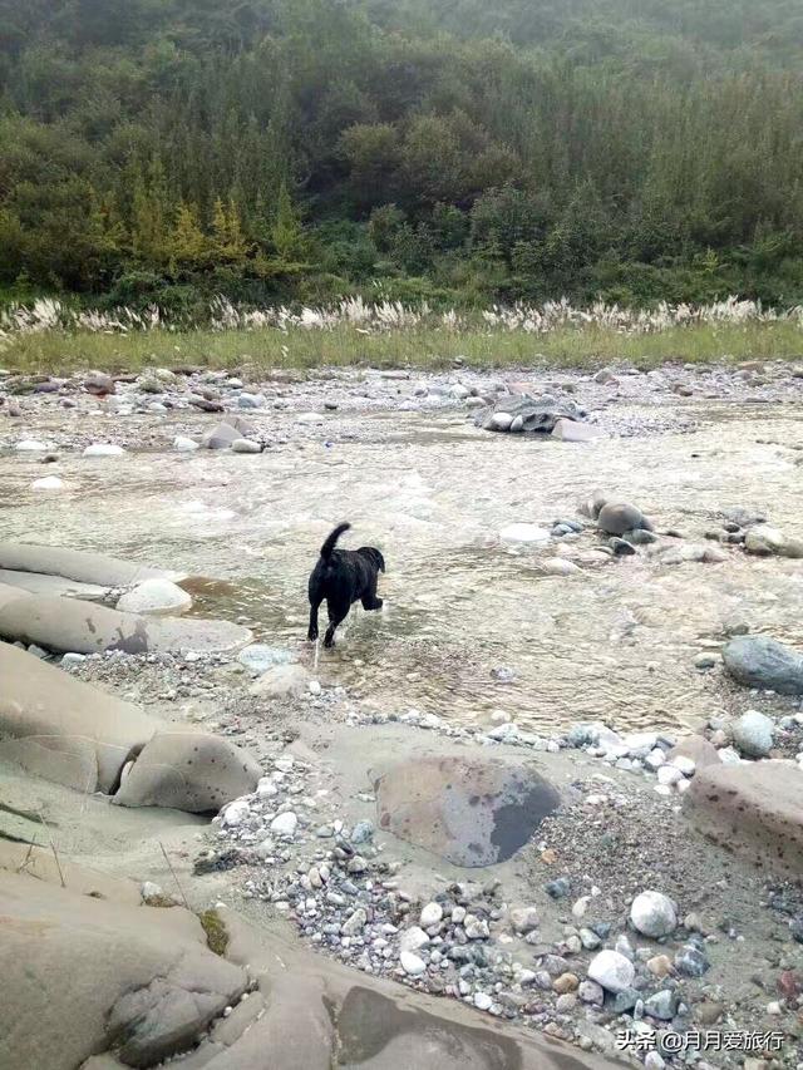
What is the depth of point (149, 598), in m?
3.396
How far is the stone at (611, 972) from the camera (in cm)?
145.1
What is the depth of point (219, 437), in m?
6.777
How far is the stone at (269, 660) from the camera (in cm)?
290.0
